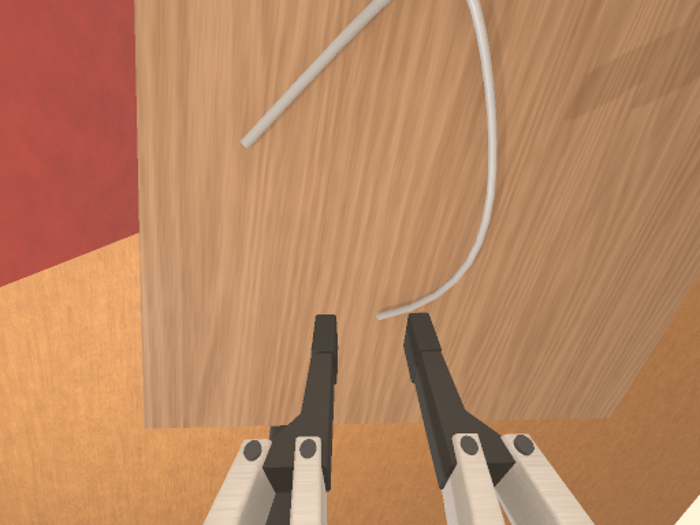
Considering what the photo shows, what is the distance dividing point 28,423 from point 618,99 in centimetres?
195.0

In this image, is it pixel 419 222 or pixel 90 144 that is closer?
pixel 419 222

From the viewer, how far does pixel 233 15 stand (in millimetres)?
162

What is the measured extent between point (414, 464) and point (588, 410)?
167.6 centimetres

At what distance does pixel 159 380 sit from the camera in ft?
0.753

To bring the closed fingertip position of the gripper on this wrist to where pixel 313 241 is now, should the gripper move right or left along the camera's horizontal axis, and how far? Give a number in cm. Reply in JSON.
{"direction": "left", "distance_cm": 4.0}

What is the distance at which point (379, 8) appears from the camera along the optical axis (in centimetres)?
17.1

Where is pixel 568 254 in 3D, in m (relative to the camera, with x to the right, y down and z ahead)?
(0.230, -0.008, 0.276)

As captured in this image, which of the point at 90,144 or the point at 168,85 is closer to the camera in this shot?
the point at 168,85

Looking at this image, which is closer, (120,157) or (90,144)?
(90,144)

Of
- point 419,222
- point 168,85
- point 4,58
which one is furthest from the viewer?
point 4,58

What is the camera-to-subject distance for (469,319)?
0.911 feet

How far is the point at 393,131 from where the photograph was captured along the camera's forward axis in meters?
0.202

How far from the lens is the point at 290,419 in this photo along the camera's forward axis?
0.272 meters

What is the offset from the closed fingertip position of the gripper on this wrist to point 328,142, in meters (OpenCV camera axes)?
(-0.026, -0.121, 0.074)

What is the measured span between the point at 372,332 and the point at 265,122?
200 mm

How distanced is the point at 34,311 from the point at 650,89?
1.616 m

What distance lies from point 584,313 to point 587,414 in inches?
7.35

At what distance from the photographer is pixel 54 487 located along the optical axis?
3.933 feet

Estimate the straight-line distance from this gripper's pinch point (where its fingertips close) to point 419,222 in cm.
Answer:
13.8

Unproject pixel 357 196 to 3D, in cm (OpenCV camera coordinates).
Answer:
(0.6, -5.4, 21.2)

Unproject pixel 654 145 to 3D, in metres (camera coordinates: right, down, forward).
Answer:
(0.295, -0.113, 0.254)

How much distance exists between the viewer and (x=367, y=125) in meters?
0.197

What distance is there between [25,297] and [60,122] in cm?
86.4

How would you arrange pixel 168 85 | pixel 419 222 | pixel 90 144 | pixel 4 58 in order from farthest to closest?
pixel 90 144
pixel 4 58
pixel 419 222
pixel 168 85

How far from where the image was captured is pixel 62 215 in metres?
0.504
